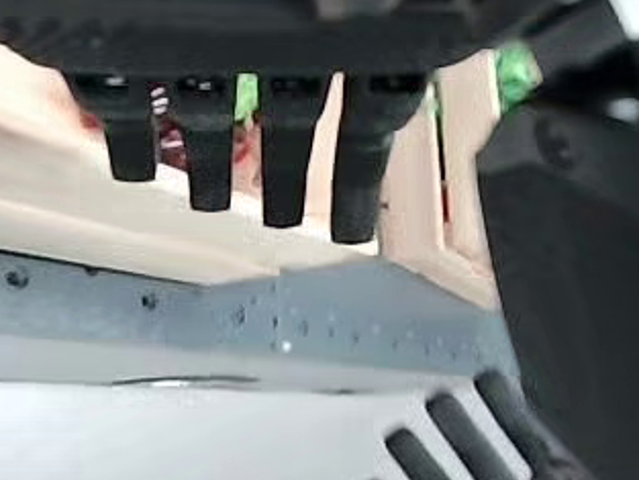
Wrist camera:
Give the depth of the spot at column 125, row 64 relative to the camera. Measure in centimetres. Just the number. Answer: 7.2
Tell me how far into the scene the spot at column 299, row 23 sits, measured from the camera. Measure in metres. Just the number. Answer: 0.063
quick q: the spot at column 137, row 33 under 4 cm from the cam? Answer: Nope.
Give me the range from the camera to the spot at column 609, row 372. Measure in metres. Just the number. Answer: 0.074
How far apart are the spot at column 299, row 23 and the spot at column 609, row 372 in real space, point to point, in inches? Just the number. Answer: 2.0
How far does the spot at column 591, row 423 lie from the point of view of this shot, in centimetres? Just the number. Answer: 8.1
